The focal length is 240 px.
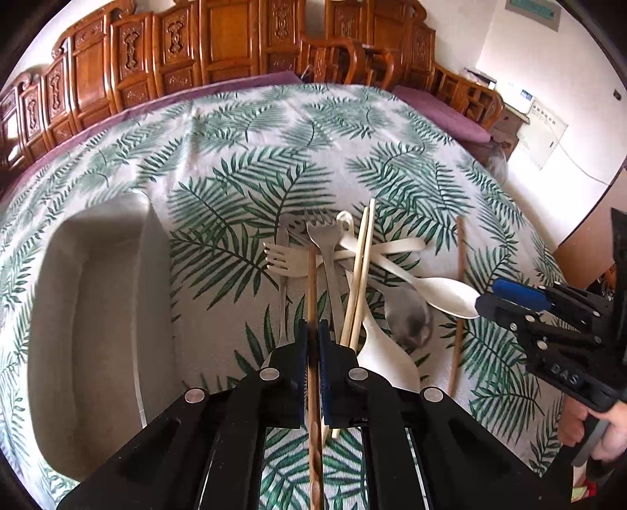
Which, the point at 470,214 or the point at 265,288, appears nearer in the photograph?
the point at 265,288

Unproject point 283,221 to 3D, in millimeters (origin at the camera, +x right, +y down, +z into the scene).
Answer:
(-26, -41, 211)

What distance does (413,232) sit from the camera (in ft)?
0.726

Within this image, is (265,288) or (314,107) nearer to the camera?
(265,288)

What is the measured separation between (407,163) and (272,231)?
220 millimetres

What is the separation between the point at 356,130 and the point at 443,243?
0.747ft

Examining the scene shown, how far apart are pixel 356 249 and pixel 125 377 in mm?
204

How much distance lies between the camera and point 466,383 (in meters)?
0.146

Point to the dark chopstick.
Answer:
(312,283)

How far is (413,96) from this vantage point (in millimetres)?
821

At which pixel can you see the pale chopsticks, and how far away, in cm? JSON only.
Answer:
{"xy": [361, 276], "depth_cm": 17.1}

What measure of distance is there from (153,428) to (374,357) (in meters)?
0.119

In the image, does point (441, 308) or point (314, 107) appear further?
point (314, 107)

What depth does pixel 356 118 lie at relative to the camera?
0.357m

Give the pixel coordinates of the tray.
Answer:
(98, 298)

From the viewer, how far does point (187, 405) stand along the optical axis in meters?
0.059

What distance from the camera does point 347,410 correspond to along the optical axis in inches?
2.58

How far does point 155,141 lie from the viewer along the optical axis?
281mm

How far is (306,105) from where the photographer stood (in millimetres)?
370

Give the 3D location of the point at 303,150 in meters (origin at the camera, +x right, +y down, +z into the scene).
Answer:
(-0.012, -0.146, 0.277)
